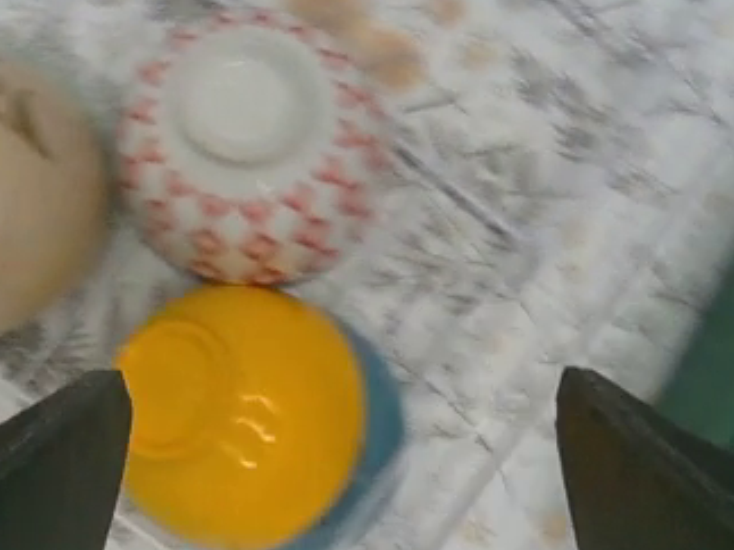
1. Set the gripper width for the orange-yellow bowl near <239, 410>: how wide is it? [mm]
~111 mm
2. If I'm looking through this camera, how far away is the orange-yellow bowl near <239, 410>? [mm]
~326 mm
